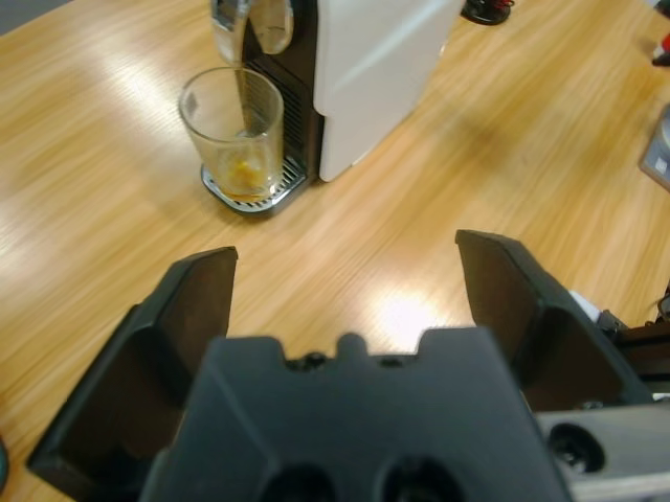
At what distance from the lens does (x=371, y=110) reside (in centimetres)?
28.9

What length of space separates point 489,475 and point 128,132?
411mm

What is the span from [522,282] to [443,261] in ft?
0.82

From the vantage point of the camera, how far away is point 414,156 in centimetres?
36.8

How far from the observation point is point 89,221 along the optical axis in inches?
11.26

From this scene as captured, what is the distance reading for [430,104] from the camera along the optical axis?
1.317 feet

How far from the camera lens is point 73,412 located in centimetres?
5.5

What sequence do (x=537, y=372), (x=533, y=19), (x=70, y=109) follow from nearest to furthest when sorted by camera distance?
(x=537, y=372)
(x=70, y=109)
(x=533, y=19)

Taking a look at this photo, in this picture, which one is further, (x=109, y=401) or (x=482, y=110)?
(x=482, y=110)

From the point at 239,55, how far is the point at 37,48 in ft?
1.16

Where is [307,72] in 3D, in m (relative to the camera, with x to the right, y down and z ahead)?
(-0.023, -0.131, 0.205)

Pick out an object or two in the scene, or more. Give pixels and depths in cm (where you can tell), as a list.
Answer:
- white coffee machine (371, 59): 22.8 cm
- small clear glass tumbler (235, 130)

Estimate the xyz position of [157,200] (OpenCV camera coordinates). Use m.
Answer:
(-0.180, -0.069, 0.303)

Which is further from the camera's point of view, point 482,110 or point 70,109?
point 482,110

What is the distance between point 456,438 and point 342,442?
16 mm

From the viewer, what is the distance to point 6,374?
235 millimetres

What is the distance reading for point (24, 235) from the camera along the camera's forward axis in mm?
273

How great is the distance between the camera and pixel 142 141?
322mm
